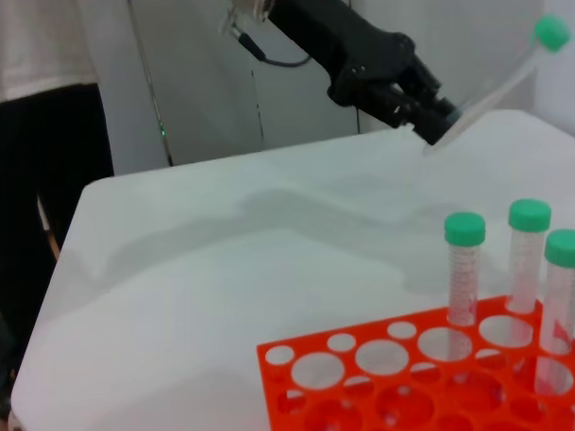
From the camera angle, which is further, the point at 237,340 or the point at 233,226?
the point at 233,226

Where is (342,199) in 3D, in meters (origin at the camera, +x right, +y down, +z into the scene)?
(0.060, -0.018, 0.620)

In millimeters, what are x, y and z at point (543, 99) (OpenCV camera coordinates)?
(348, -158, 780)

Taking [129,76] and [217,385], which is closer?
[217,385]

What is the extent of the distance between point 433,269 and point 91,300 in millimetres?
296

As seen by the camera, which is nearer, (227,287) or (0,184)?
(227,287)

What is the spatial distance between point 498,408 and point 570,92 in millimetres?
575

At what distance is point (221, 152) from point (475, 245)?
149.7 cm

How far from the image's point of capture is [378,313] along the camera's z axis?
445 mm

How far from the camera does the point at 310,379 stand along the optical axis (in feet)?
1.26

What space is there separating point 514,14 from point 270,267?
0.54m

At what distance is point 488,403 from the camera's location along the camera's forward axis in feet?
0.94

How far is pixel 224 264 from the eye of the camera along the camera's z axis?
527 millimetres

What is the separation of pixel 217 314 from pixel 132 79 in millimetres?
1260

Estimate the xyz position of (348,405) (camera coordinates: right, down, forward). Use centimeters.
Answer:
(3.1, 9.5, 28.8)

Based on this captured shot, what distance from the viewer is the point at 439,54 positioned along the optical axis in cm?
103.7

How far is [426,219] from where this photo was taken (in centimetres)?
56.7

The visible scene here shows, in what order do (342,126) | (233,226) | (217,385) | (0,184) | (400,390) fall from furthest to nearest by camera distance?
(342,126) > (0,184) > (233,226) > (217,385) > (400,390)

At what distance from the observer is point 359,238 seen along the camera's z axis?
1.797 feet

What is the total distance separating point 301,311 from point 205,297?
0.09 meters

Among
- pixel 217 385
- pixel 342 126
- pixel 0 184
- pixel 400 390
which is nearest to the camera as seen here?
pixel 400 390

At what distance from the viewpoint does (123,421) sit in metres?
0.37

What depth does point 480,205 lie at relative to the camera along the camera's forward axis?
58.3 centimetres
